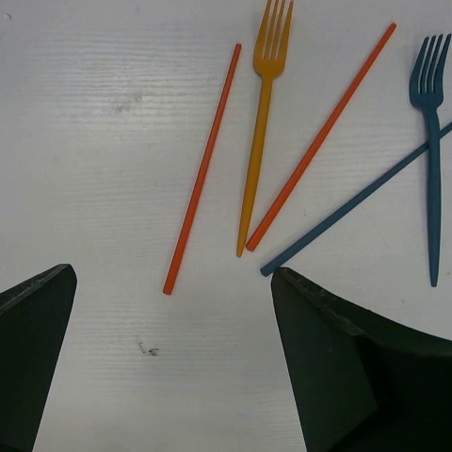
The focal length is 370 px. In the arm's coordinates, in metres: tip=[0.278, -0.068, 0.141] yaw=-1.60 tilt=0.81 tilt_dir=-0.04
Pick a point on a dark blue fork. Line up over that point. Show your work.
Dark blue fork: at (432, 141)
Spot straight below the gripper: (178, 241)
Offset right in the image ≈ 0.181 m
Offset up in the image ≈ 0.072 m
Image right, in the arm's axes = (cos(yaw), sin(yaw)) = (cos(-1.60), sin(-1.60)) = (-0.029, -1.000)
Image up, in the arm's axes = (-sin(yaw), cos(yaw)) = (1.000, -0.029)
Move = offset right · image right + offset up · image up = 0.181 · (-0.029, -1.000) + 0.072 · (1.000, -0.029) = (0.067, -0.183) m
New position = tip + move = (0.278, -0.068) + (0.067, -0.183) = (0.345, -0.251) m
Length of the move = √(0.067² + (-0.183)²) = 0.195 m
Already lined up (within 0.02 m)? 0.195 ≥ 0.02, so no
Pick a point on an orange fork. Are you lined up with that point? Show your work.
Orange fork: at (264, 104)
Spot straight below the gripper: (178, 241)
Offset right in the image ≈ 0.060 m
Offset up in the image ≈ 0.099 m
Image right, in the arm's axes = (cos(yaw), sin(yaw)) = (cos(-1.60), sin(-1.60)) = (-0.029, -1.000)
Image up, in the arm's axes = (-sin(yaw), cos(yaw)) = (1.000, -0.029)
Move = offset right · image right + offset up · image up = 0.060 · (-0.029, -1.000) + 0.099 · (1.000, -0.029) = (0.097, -0.063) m
New position = tip + move = (0.278, -0.068) + (0.097, -0.063) = (0.375, -0.131) m
Length of the move = √(0.097² + (-0.063)²) = 0.116 m
Lined up (within 0.02 m)? 0.116 ≥ 0.02, so no
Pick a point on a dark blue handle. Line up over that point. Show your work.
Dark blue handle: at (369, 193)
Spot straight below the gripper: (178, 241)
Offset right in the image ≈ 0.140 m
Offset up in the image ≈ 0.036 m
Image right, in the arm's axes = (cos(yaw), sin(yaw)) = (cos(-1.60), sin(-1.60)) = (-0.029, -1.000)
Image up, in the arm's axes = (-sin(yaw), cos(yaw)) = (1.000, -0.029)
Move = offset right · image right + offset up · image up = 0.140 · (-0.029, -1.000) + 0.036 · (1.000, -0.029) = (0.032, -0.141) m
New position = tip + move = (0.278, -0.068) + (0.032, -0.141) = (0.310, -0.209) m
Length of the move = √(0.032² + (-0.141)²) = 0.145 m
Already lined up (within 0.02 m)? 0.145 ≥ 0.02, so no
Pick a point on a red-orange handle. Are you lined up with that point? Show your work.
Red-orange handle: at (202, 169)
Spot straight below the gripper: (178, 241)
Offset right in the image ≈ 0.017 m
Offset up in the image ≈ 0.053 m
Image right, in the arm's axes = (cos(yaw), sin(yaw)) = (cos(-1.60), sin(-1.60)) = (-0.029, -1.000)
Image up, in the arm's axes = (-sin(yaw), cos(yaw)) = (1.000, -0.029)
Move = offset right · image right + offset up · image up = 0.017 · (-0.029, -1.000) + 0.053 · (1.000, -0.029) = (0.053, -0.019) m
New position = tip + move = (0.278, -0.068) + (0.053, -0.019) = (0.331, -0.087) m
Length of the move = √(0.053² + (-0.019)²) = 0.056 m
Lined up (within 0.02 m)? 0.056 ≥ 0.02, so no
